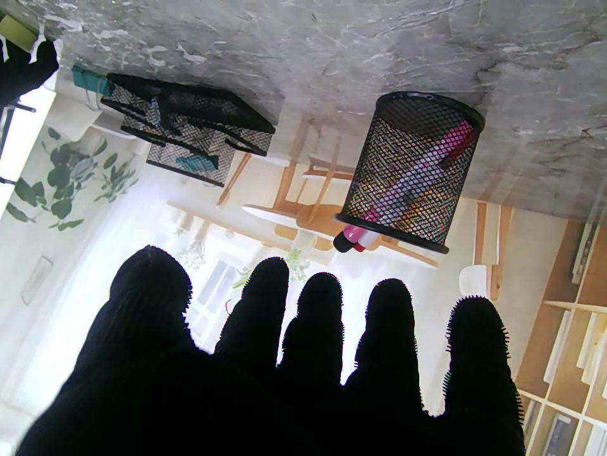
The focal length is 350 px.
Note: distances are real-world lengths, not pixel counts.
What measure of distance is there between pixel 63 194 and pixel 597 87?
3.958ft

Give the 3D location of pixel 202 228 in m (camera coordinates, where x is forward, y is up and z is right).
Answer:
(0.787, -0.002, -0.229)

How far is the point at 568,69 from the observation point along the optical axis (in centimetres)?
16.2

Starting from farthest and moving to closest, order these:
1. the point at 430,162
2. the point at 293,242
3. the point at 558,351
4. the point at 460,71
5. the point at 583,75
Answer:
1. the point at 293,242
2. the point at 558,351
3. the point at 430,162
4. the point at 460,71
5. the point at 583,75

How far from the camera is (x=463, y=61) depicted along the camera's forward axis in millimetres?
184

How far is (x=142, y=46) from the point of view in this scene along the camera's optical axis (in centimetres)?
31.5

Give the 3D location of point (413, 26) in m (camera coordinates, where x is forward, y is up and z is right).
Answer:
(0.168, 0.098, 0.054)

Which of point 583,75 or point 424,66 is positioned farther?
point 424,66

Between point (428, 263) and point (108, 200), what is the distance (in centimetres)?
87.2

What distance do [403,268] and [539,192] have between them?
0.206 meters

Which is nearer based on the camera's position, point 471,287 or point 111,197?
point 471,287

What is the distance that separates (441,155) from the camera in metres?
0.244

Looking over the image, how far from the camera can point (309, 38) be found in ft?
0.689

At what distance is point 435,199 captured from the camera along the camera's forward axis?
0.809 feet

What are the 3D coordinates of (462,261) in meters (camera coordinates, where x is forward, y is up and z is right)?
(0.484, -0.048, 0.224)

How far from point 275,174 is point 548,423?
23.07 inches

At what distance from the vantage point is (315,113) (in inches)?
13.68

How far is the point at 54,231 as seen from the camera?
1.005 metres

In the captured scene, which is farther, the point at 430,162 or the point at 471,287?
the point at 471,287

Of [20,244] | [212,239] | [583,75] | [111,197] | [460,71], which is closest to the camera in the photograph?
[583,75]

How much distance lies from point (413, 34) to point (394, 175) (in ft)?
0.323

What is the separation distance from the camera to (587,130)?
21.1 cm

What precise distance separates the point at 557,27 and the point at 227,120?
0.338 meters
